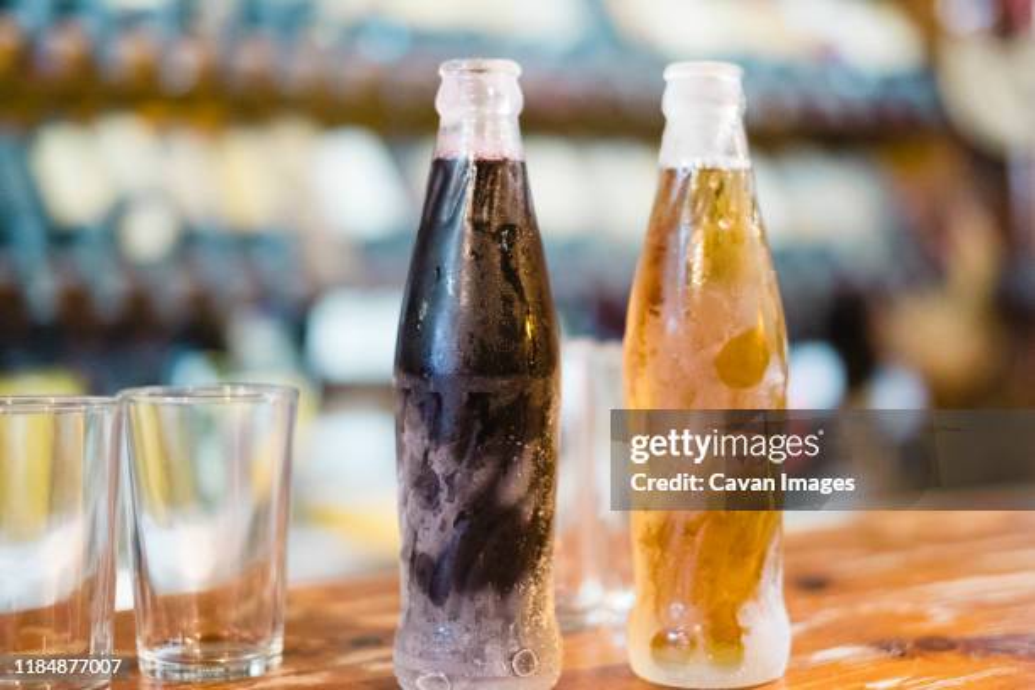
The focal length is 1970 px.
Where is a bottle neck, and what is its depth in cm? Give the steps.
Location: (481, 137)
Opposite edges: (437, 139), (520, 137)
Size in pixels = √((520 - 437)² + (139 - 137)²) = 83 px
Physical size ≈ 2.8 cm
Distance from the camera = focal length · physical size / size in pixels = 1970 · 2.8 / 83 = 66.5 cm
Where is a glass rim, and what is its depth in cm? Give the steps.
Location: (208, 393)
Opposite edges: (119, 394), (298, 393)
Size in pixels = √((298 - 119)² + (394 - 393)²) = 179 px
Physical size ≈ 6.1 cm
Distance from the camera = focal length · physical size / size in pixels = 1970 · 6.1 / 179 = 67.1 cm
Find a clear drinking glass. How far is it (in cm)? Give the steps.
Location: (208, 526)
Opposite edges: (205, 679), (212, 388)
Size in pixels = √((212 - 205)² + (679 - 388)²) = 291 px
Physical size ≈ 9.7 cm
Distance from the camera = focal length · physical size / size in pixels = 1970 · 9.7 / 291 = 65.7 cm
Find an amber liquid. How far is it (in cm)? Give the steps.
Location: (706, 366)
Opposite edges: (700, 685), (706, 168)
Size in pixels = √((706 - 700)² + (685 - 168)²) = 517 px
Physical size ≈ 17.7 cm
Distance from the camera = focal length · physical size / size in pixels = 1970 · 17.7 / 517 = 67.4 cm
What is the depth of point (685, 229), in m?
0.685
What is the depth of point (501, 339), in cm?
64.1
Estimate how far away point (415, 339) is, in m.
0.649
